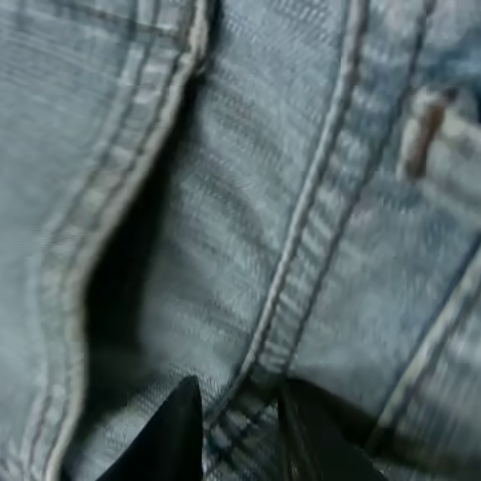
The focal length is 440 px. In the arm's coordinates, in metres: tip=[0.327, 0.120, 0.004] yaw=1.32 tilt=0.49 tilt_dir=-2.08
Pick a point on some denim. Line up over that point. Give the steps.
Denim: pixel (158, 193)
Going straight down, the gripper lands at: (255, 391)
Gap right in the picture: about -0.028 m
Gap up in the picture: about 0.041 m
Picture right, in the arm's axes = (cos(yaw), sin(yaw)) = (cos(1.32), sin(1.32)) = (0.248, 0.969)
Picture up, in the arm's axes = (-sin(yaw), cos(yaw)) = (-0.969, 0.248)
Move = gap right * picture right + gap up * picture up = -0.028 * (0.248, 0.969) + 0.041 * (-0.969, 0.248) = (-0.047, -0.017) m
Target = tip + move = (0.327, 0.120) + (-0.047, -0.017) = (0.280, 0.103) m
Length of the move = sqrt((-0.047)^2 + (-0.017)^2) = 0.050 m
Already lined up (within 0.02 m)? 0.050 >= 0.02, so no
